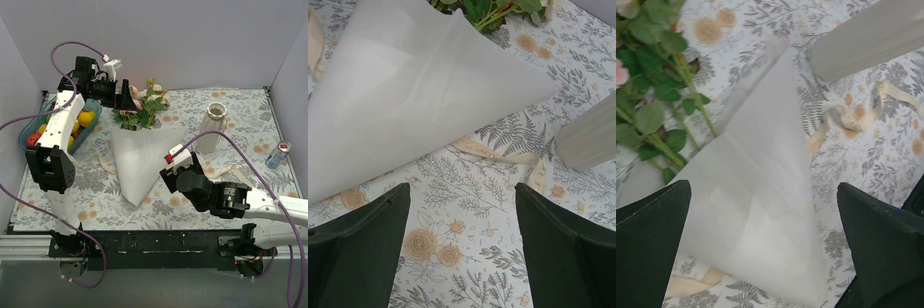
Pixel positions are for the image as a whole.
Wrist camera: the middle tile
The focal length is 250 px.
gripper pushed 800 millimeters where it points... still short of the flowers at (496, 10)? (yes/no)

No.

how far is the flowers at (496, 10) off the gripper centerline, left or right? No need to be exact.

My estimate is 0.06 meters to the right.

